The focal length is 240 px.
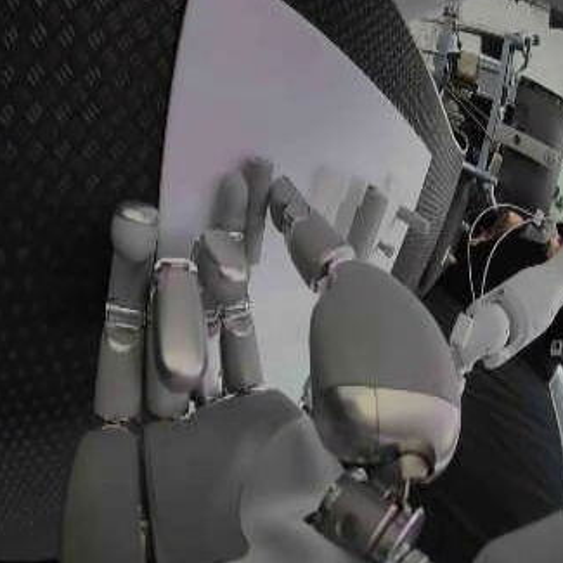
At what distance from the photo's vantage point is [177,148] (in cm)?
9.1

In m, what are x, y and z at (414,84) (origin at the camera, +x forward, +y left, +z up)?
(0.204, -0.159, 0.177)

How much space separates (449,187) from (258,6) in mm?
650

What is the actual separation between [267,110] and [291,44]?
0.035 metres

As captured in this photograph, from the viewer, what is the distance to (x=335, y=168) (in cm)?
16.7

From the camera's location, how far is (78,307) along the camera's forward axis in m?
0.093

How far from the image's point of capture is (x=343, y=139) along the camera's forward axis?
0.525ft

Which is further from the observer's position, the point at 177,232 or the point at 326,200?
the point at 326,200

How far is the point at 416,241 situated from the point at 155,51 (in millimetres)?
520

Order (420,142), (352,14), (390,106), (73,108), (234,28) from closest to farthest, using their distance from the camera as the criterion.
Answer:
(73,108) < (234,28) < (352,14) < (390,106) < (420,142)

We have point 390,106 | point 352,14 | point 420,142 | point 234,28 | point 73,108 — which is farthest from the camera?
point 420,142

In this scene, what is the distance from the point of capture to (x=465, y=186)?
3.519 feet

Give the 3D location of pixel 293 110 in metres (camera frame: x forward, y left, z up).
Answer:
(0.121, -0.008, 0.081)

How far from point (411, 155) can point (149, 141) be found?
29.4cm

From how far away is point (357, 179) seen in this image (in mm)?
193

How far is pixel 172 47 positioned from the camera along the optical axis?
0.072 m

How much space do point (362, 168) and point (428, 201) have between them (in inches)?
12.53

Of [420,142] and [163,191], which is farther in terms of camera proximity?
[420,142]

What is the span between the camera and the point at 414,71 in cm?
19.6

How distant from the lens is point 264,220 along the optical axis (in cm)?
13.3

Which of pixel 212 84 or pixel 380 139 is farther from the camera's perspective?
pixel 380 139

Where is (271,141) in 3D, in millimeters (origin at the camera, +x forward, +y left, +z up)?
(122, 5, 64)

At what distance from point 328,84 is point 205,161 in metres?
0.093
